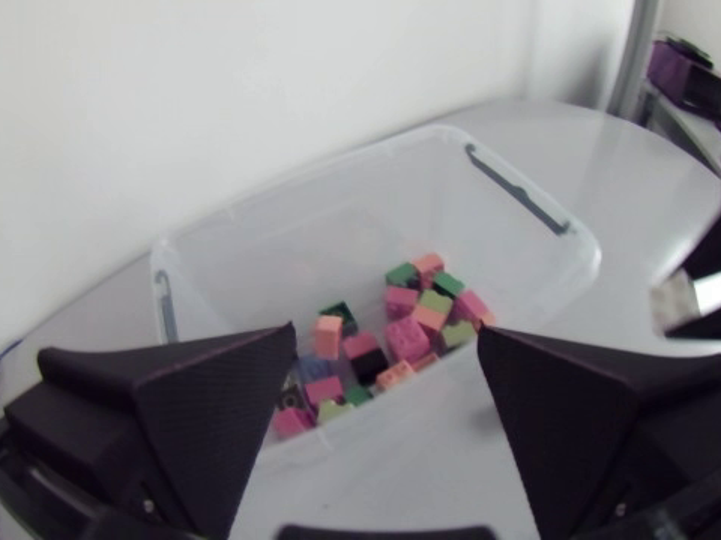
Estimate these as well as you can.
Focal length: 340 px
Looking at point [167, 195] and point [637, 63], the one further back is point [637, 63].
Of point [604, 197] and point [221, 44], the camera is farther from point [604, 197].
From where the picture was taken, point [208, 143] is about 16.9in away.
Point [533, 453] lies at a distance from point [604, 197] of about 22.1in.
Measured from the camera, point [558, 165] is 20.3in away.
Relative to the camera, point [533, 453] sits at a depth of 2.6in.
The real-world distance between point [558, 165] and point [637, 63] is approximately 18.1in.
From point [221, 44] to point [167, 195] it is 9.1in.
